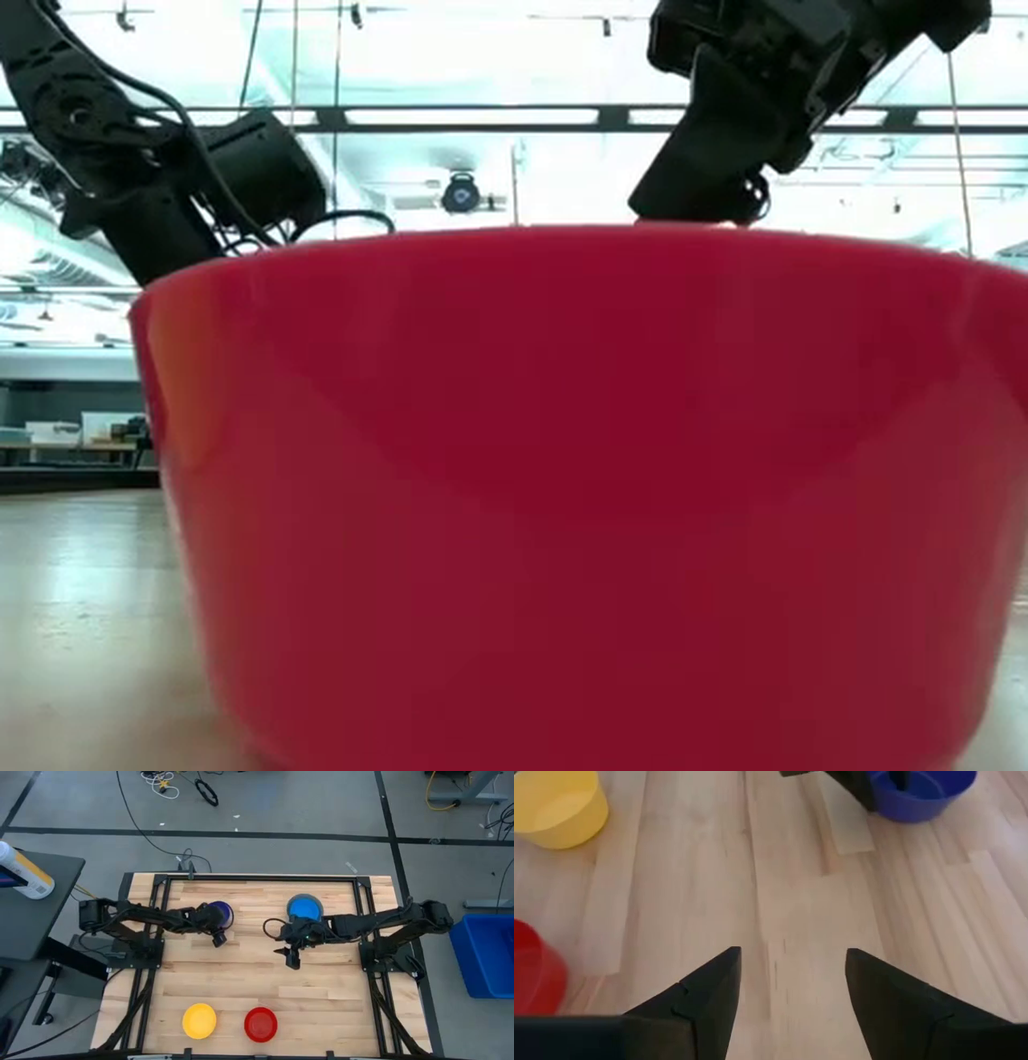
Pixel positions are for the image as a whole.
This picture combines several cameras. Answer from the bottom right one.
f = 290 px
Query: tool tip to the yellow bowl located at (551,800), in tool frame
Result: That's 303 mm left, 55 mm up and 312 mm forward.
